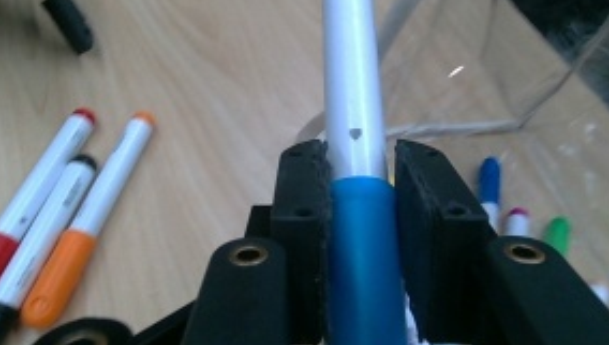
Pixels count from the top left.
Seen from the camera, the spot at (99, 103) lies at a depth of 31 cm.
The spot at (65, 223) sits 25 cm from the camera.
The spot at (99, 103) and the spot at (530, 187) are 32 cm apart.
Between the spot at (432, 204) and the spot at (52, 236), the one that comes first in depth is the spot at (432, 204).
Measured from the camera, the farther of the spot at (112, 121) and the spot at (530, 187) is the spot at (530, 187).
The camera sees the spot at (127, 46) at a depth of 34 cm.
